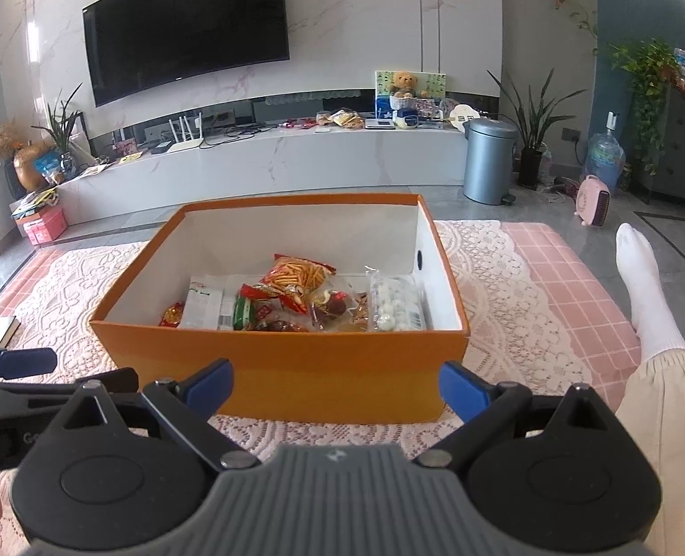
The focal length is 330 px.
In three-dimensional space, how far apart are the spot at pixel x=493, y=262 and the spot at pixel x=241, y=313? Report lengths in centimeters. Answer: roughly 35.0 cm
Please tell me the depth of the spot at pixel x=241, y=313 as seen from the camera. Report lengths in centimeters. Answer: The camera is 34.2 cm from the spot at pixel x=241, y=313.
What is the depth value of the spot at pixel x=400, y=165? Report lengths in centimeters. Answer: 162.3 cm.
